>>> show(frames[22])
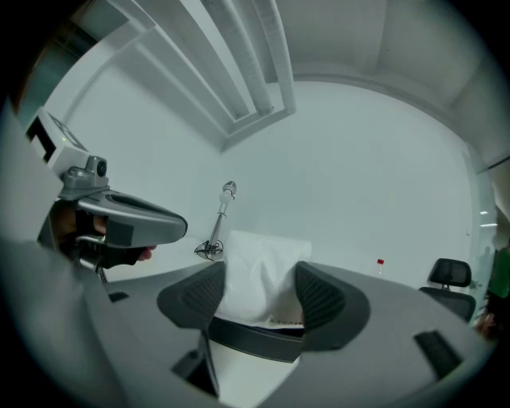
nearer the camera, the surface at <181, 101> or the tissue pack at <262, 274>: The tissue pack at <262, 274>.
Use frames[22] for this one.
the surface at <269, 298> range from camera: 82 millimetres.
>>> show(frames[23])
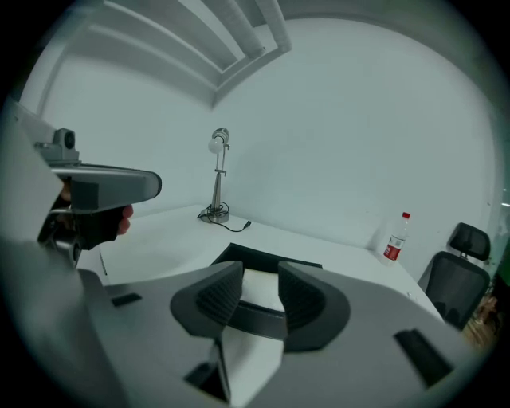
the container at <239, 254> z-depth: 251 millimetres.
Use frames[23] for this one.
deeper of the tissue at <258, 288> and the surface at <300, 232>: The surface at <300, 232>.
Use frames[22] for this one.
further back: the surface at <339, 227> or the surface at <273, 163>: The surface at <273, 163>.
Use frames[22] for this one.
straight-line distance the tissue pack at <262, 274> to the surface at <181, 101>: 940 millimetres.
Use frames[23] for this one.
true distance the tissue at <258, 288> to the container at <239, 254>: 90 millimetres.
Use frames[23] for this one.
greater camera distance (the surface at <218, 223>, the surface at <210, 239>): The surface at <218, 223>.
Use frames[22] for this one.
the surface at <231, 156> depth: 907 millimetres.
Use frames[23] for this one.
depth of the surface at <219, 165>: 717 millimetres.
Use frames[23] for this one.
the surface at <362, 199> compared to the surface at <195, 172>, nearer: The surface at <362, 199>.
